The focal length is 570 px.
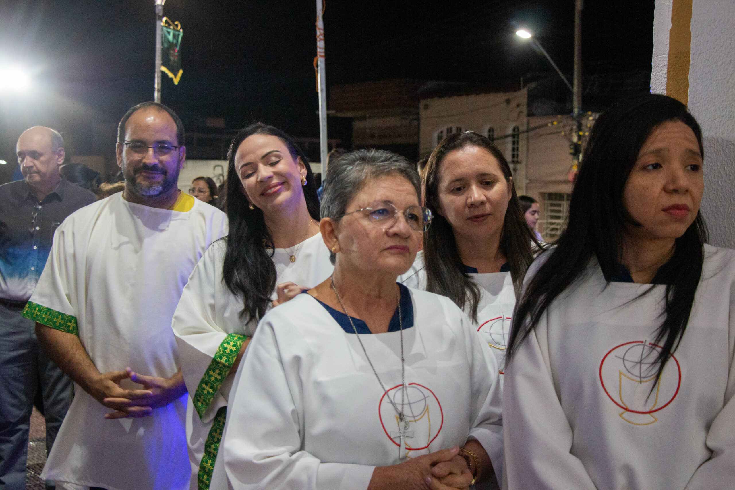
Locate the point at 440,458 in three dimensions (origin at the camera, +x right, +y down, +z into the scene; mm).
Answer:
(215, 632, 1696)

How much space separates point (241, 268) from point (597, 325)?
1537 mm

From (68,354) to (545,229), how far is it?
21.5 meters

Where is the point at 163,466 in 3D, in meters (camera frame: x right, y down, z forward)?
(-1.04, 1.13, 2.92)

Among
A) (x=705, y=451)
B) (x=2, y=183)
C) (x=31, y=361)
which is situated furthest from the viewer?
(x=2, y=183)

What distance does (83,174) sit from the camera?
6.43m

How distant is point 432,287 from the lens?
248cm

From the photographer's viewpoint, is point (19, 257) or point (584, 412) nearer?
point (584, 412)

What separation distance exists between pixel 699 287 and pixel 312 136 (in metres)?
28.2

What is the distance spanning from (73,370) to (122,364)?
0.77 ft

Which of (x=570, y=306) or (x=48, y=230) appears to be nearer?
(x=570, y=306)

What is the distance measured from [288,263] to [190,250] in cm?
69

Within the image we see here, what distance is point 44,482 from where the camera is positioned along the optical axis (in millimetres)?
4418

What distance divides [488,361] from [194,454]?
1.40m

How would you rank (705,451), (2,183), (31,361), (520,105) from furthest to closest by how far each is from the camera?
(520,105), (2,183), (31,361), (705,451)

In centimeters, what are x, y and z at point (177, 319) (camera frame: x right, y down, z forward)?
(-85, 33, 256)

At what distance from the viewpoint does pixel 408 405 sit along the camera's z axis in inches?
69.6

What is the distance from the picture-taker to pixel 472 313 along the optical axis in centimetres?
238

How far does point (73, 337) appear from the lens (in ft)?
9.58

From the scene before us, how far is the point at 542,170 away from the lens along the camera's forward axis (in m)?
22.2

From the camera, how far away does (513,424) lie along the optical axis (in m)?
1.67

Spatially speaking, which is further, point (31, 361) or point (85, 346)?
point (31, 361)

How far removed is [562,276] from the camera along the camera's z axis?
1738mm
